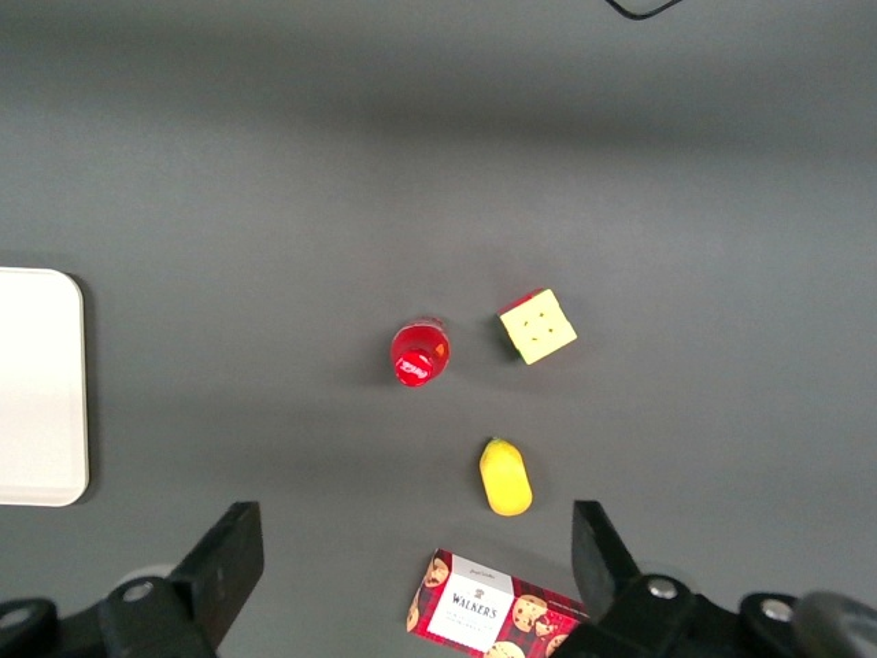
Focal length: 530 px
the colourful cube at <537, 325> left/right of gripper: right
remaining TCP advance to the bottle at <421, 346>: 272 mm
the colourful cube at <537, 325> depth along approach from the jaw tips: 370 mm
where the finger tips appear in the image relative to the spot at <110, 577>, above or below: above
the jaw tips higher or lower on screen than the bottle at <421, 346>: lower
